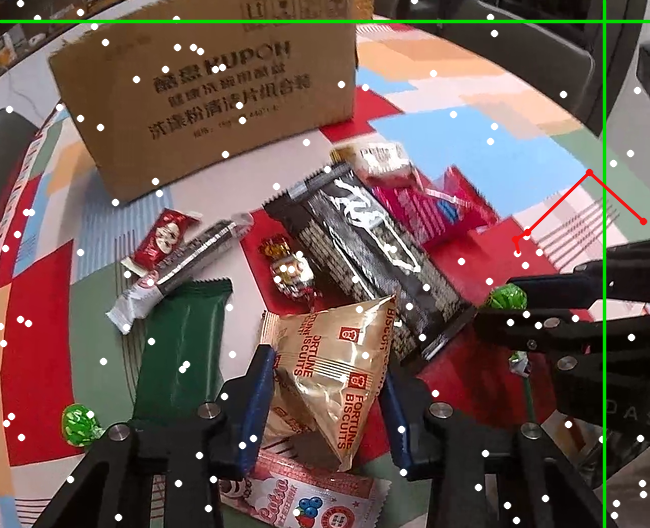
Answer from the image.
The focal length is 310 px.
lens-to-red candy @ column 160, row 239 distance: 18.2 cm
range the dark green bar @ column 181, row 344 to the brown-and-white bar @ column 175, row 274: 4.1 cm
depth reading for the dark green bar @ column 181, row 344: 14.8 cm
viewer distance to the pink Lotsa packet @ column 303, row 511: 10.3 cm
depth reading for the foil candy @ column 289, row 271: 16.8 cm
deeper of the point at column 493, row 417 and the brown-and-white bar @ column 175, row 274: the brown-and-white bar @ column 175, row 274
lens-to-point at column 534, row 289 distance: 13.4 cm
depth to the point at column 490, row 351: 15.1 cm
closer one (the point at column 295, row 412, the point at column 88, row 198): the point at column 295, row 412
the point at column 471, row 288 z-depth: 17.4 cm
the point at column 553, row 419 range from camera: 12.3 cm
